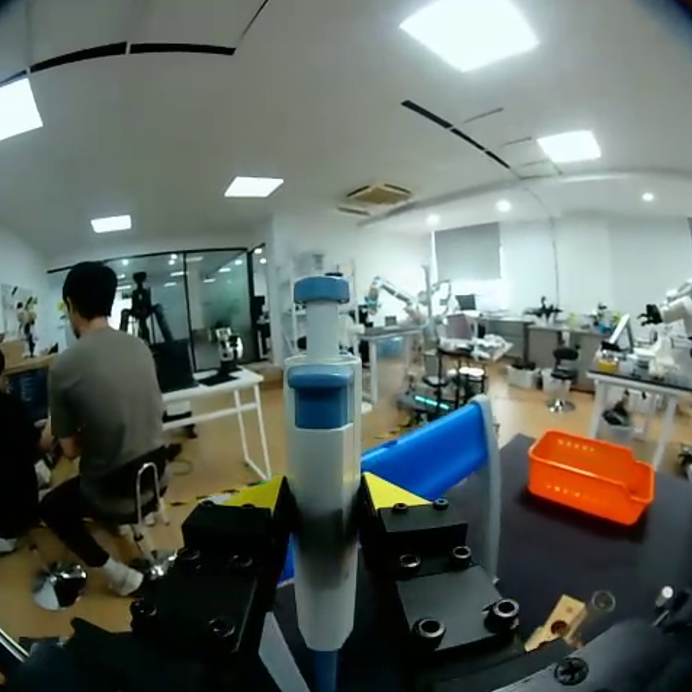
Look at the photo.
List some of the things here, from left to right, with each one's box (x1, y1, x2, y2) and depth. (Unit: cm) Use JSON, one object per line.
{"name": "stool", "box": [96, 445, 182, 577], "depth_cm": 84.0}
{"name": "black computer monitor", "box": [151, 339, 196, 393], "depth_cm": 171.0}
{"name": "white table", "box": [163, 368, 272, 480], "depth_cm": 174.4}
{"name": "white table", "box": [359, 326, 422, 407], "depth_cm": 312.8}
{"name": "stool", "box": [456, 366, 487, 404], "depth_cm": 254.1}
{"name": "stool", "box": [547, 346, 579, 413], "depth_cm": 250.7}

